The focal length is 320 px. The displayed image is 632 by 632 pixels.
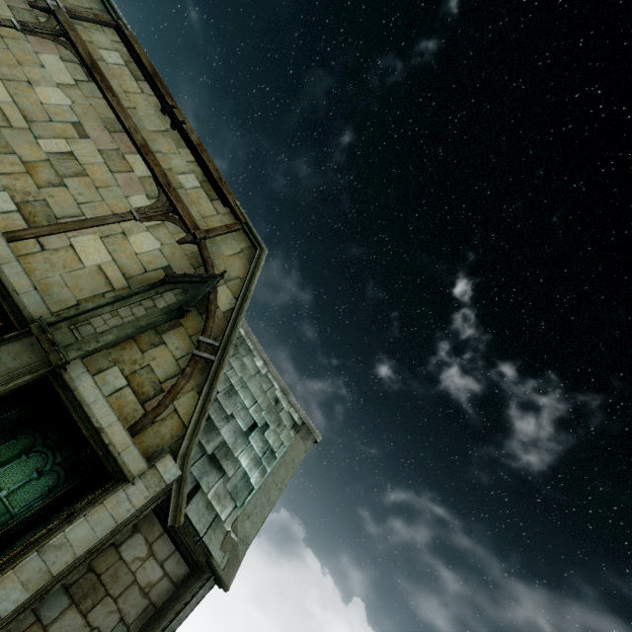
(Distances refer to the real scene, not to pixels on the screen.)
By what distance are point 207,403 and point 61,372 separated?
9.61ft

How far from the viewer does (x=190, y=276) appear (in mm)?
8062

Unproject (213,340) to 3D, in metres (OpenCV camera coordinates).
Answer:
(-2.68, 0.63, 8.27)

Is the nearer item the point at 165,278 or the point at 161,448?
the point at 161,448

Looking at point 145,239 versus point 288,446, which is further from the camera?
point 288,446

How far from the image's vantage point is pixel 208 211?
9883 millimetres

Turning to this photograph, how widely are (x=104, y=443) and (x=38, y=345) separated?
87.4 inches

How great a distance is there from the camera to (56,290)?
22.3 ft

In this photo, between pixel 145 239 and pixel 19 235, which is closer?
pixel 19 235

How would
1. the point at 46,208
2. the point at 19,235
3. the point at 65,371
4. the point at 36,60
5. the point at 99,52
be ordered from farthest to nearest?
the point at 99,52
the point at 36,60
the point at 46,208
the point at 19,235
the point at 65,371

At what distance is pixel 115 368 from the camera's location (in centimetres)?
691

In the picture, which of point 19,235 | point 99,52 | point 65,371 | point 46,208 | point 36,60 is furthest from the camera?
point 99,52

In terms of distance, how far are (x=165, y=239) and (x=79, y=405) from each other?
4634 millimetres

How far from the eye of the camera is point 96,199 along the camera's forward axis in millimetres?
7961

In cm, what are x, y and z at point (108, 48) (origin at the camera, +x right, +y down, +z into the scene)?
(-645, -829, 980)

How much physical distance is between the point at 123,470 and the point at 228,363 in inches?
169

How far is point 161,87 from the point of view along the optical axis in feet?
33.7

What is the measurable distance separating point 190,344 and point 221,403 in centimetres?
212

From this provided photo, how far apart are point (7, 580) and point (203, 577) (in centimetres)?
331

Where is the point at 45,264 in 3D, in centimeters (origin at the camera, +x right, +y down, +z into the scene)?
(-585, -112, 684)

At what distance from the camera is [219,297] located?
29.7ft

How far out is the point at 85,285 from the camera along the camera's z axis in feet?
23.4

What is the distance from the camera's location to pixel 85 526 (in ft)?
18.2
